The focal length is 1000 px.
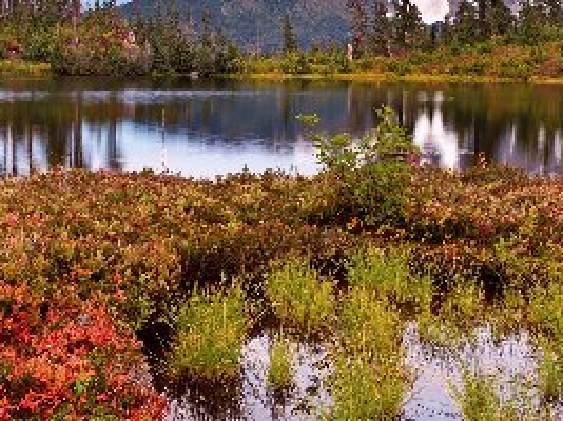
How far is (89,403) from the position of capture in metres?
9.96

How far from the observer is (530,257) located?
63.1 feet

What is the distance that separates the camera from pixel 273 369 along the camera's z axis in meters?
13.5

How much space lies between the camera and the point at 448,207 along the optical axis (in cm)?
2229

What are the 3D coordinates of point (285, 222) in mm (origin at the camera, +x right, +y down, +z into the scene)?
(94, 256, 22048)

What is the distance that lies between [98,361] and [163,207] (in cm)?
1047

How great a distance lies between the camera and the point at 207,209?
70.6ft

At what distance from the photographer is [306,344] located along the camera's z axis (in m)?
15.5

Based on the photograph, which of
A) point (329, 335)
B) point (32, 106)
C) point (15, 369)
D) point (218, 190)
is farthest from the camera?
point (32, 106)

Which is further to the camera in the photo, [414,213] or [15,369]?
[414,213]

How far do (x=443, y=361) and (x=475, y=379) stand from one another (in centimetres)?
224

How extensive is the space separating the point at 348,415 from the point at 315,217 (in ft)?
36.4

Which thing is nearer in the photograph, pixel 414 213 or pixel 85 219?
pixel 85 219

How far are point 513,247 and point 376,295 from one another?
3.91 meters

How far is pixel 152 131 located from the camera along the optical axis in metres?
56.9

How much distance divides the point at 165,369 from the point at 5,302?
2.75 m

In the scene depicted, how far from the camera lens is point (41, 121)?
60.0m

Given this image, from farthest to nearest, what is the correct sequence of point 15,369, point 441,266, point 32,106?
point 32,106 → point 441,266 → point 15,369

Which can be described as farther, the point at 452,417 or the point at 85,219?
the point at 85,219

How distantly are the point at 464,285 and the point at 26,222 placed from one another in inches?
312

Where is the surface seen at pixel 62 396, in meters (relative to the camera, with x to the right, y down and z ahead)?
(-2.19, 1.86, 10.01)

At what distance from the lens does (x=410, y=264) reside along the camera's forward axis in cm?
1953

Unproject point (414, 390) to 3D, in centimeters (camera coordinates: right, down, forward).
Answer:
(179, 243, 1348)
